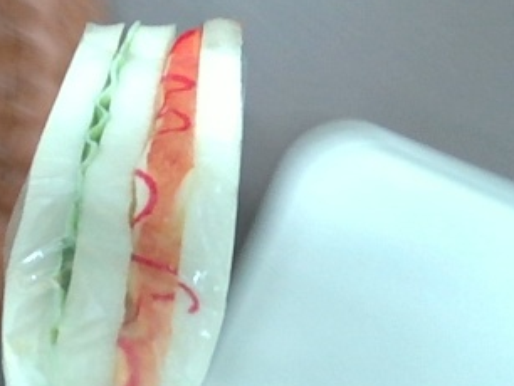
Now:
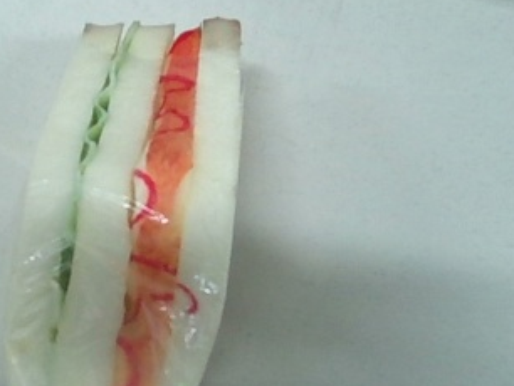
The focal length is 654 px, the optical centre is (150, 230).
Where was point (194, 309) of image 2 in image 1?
moved
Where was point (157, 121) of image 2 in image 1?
moved
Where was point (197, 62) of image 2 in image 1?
moved
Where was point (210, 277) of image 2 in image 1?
moved
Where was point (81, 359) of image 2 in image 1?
moved
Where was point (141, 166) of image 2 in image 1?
moved
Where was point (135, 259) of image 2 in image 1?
moved
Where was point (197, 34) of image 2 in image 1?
moved
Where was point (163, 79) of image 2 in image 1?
moved
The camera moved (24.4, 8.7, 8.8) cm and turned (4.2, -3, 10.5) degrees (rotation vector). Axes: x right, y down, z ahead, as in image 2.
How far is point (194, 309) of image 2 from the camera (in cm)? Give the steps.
Same point in image 1: it moved, so can't triangulate
Estimated depth ≈ 13.2 cm
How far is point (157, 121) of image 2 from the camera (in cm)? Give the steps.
Same point in image 1: it moved, so can't triangulate
Estimated depth ≈ 14.8 cm
